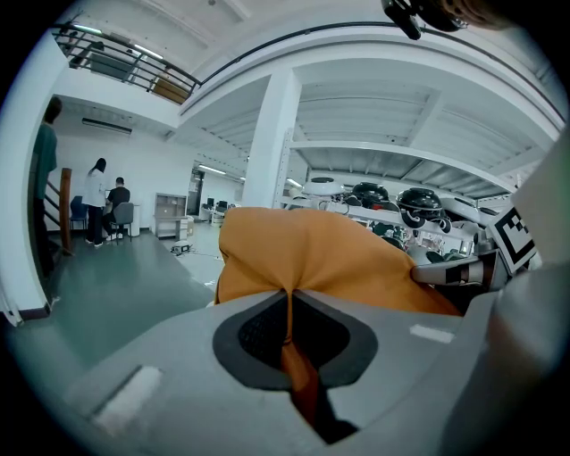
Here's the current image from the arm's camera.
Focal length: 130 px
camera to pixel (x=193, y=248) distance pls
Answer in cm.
303.6 cm.
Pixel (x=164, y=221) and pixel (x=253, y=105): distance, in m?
3.550 m.
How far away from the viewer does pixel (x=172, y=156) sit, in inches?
107.0 in.
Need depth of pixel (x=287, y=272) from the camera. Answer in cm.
10.8 cm.
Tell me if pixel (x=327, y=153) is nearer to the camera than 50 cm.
No.
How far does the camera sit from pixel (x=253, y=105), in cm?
160.2 cm.
